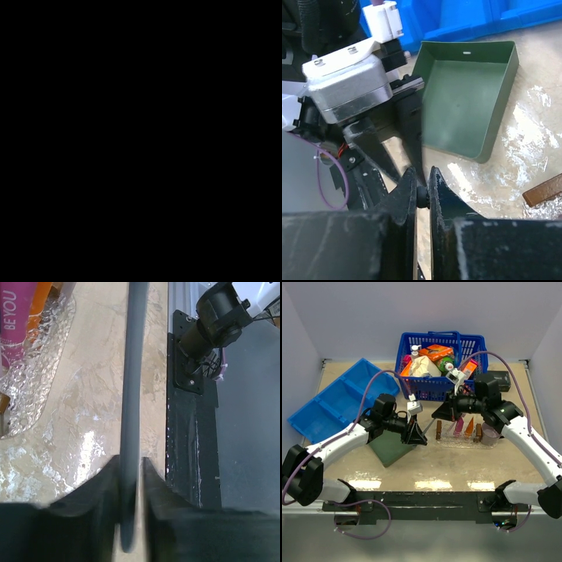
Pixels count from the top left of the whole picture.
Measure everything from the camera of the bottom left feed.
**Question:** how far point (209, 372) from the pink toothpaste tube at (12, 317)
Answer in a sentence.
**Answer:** The straight-line distance between point (209, 372) and the pink toothpaste tube at (12, 317) is 386 millimetres.

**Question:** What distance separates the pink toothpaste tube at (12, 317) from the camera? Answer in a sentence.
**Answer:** The range from the camera to the pink toothpaste tube at (12, 317) is 211 millimetres.

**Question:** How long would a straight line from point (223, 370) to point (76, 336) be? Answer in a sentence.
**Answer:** distance from point (223, 370) to point (76, 336) is roughly 325 millimetres

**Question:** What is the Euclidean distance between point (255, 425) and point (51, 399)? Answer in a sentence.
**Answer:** The distance separating point (255, 425) and point (51, 399) is roughly 437 millimetres.

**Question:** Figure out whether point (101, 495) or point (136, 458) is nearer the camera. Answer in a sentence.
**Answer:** The nearer to the camera, of point (136, 458) and point (101, 495), is point (101, 495).

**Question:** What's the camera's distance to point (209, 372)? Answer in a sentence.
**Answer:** From the viewpoint of this photo, point (209, 372) is 488 millimetres away.

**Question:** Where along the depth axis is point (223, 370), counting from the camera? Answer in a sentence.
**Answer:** From where the picture was taken, point (223, 370) is about 510 millimetres away.

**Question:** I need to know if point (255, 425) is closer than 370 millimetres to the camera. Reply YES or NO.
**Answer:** NO.

